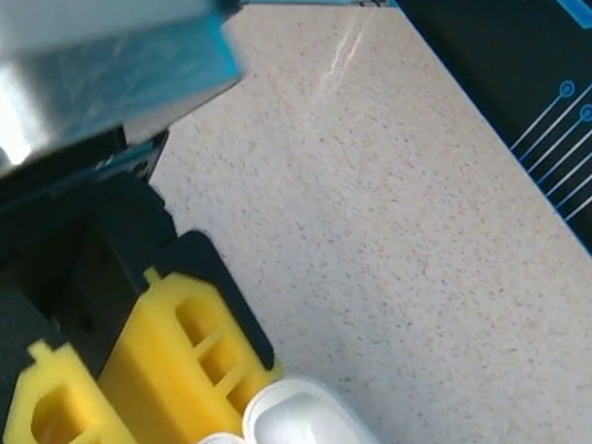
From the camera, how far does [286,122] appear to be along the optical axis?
0.591 m

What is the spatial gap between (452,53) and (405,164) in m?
0.254

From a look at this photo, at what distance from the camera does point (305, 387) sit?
12.3 centimetres

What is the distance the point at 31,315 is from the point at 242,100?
50.3 cm

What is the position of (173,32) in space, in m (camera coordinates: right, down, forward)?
(-0.015, -0.023, 0.072)

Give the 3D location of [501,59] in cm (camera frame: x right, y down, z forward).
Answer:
(25.0, -19.7, 72.0)

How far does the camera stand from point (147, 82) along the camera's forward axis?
0.225ft

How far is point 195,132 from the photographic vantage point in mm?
538

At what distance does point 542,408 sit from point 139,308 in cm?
45.2

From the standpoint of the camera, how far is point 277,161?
55.1 cm

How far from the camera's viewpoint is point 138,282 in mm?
126

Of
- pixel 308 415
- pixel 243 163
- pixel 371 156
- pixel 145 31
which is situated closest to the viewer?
pixel 145 31

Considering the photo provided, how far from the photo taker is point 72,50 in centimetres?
6.1

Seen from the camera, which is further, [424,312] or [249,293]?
[424,312]

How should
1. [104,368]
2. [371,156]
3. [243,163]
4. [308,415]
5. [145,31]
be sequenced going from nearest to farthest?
[145,31]
[308,415]
[104,368]
[243,163]
[371,156]

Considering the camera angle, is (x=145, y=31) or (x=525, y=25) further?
(x=525, y=25)

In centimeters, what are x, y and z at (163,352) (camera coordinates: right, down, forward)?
(-3.0, 2.9, 12.6)

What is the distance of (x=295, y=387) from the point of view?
122mm

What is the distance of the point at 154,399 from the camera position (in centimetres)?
13.4

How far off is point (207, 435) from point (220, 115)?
473mm

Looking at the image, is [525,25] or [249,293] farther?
[525,25]

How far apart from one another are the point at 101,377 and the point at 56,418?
0.042m
